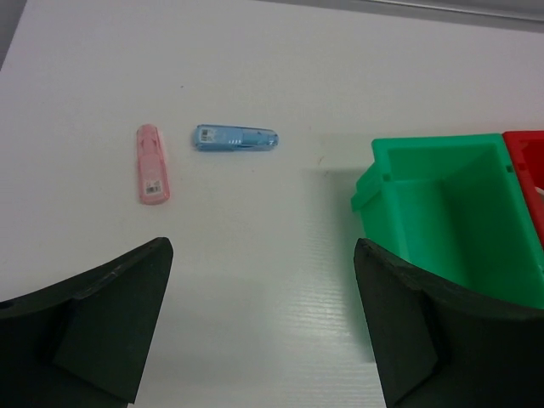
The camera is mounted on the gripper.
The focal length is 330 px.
- lens-to-point x=426, y=130 distance: 37.2 centimetres.
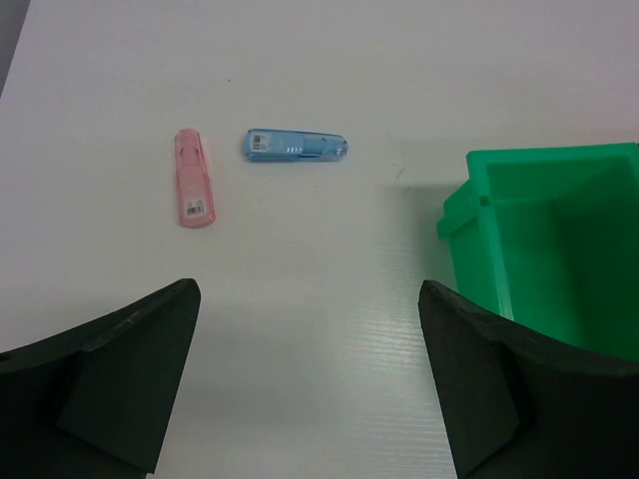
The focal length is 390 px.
- lens-to-point x=89, y=286 distance: 29.4 centimetres.
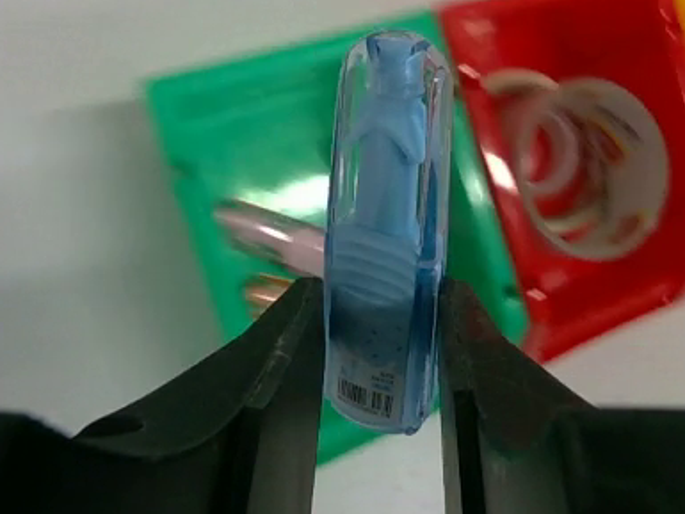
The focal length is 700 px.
- lens-to-point x=196, y=233 distance: 26.5 centimetres.
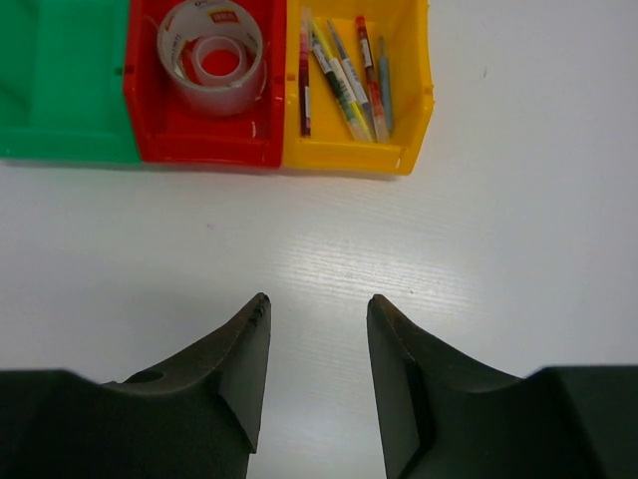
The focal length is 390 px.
- lens-to-point x=287, y=131 distance: 31.5 centimetres.
